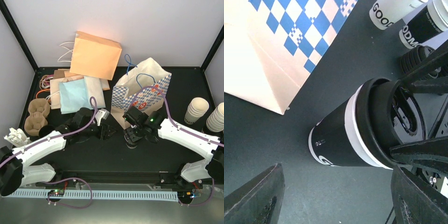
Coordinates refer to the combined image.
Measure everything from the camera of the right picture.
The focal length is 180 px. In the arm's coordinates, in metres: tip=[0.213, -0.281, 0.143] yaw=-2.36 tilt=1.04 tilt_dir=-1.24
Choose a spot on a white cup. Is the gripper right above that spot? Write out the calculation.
White cup: at (388, 8)
Where the gripper would land: (264, 186)
Gap right in the picture ≈ 0.190 m
Gap up in the picture ≈ 0.379 m
Picture right, in the arm's axes = (cos(yaw), sin(yaw)) = (cos(-2.36), sin(-2.36)) = (-0.710, -0.704)
Picture up, in the arm's axes = (-sin(yaw), cos(yaw)) = (0.704, -0.710)
Move = gap right · picture right + gap up · picture up = 0.190 · (-0.710, -0.704) + 0.379 · (0.704, -0.710) = (0.132, -0.403) m
Target = tip + move = (0.213, -0.281) + (0.132, -0.403) = (0.345, -0.684) m
Length of the move = √(0.132² + (-0.403)²) = 0.424 m
Lined up (within 0.02 m)? 0.424 ≥ 0.02, so no
